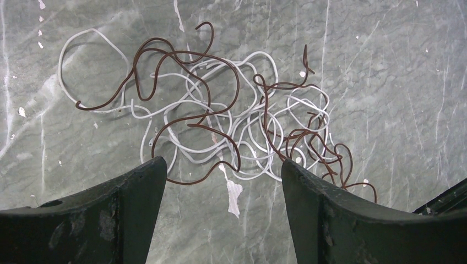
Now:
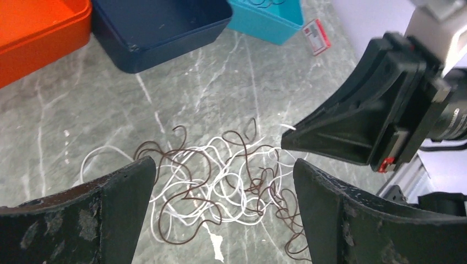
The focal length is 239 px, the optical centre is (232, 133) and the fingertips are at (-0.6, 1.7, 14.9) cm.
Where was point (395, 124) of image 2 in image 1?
out of view
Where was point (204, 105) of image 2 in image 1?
[248, 2]
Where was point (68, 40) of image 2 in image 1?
out of view
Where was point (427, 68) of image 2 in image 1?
out of view
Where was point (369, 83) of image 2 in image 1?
out of view
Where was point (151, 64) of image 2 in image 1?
out of view
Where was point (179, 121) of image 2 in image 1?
[207, 18]
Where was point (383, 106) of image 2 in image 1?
out of view
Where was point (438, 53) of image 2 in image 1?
out of view
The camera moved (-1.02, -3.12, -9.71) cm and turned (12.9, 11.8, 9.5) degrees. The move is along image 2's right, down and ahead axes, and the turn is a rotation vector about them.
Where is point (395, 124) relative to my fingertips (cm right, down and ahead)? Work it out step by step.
In image 1: out of view, so can't triangulate
Estimated depth: about 18.2 cm
Right of the camera: about 12.6 cm
Down from the camera: about -0.7 cm
From the fingertips = (right, down, depth) - fingertips = (12.6, -0.7, 18.2) - (-0.6, 1.7, 14.9) = (13.2, -2.4, 3.3) cm
Is that point where the fingertips would close? no
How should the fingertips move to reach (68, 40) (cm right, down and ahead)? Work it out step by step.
In image 1: out of view, so can't triangulate
Estimated depth: about 25.7 cm
Right of the camera: about -18.0 cm
Down from the camera: about -10.1 cm
From the fingertips = (right, down, depth) - fingertips = (-18.0, -10.1, 25.7) - (-0.6, 1.7, 14.9) = (-17.4, -11.8, 10.8) cm
Is that point where the fingertips would close? no
